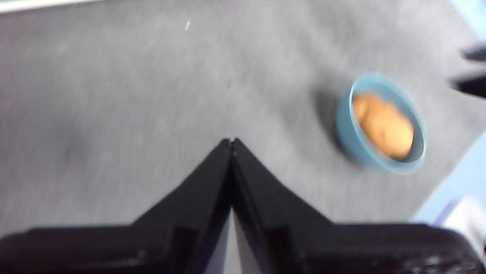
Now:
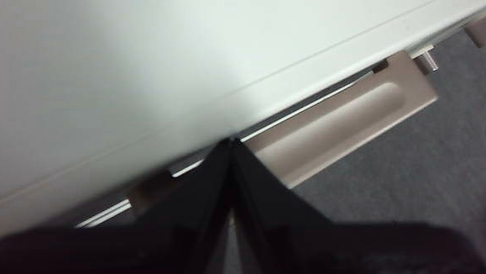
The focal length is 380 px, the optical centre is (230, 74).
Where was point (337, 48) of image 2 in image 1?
out of view
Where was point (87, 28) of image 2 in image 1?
out of view
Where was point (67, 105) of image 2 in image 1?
out of view
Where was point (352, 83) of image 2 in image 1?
out of view
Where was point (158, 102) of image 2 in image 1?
out of view
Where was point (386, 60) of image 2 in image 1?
out of view
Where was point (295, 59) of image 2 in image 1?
out of view
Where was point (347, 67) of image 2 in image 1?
out of view
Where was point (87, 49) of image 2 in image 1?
out of view
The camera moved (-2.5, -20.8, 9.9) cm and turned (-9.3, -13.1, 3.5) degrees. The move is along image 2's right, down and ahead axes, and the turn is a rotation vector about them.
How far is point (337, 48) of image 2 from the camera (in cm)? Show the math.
In image 1: out of view, so can't triangulate
Depth ≈ 13.8 cm
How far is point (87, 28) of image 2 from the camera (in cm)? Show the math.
In image 1: out of view, so can't triangulate
Depth ≈ 11.1 cm
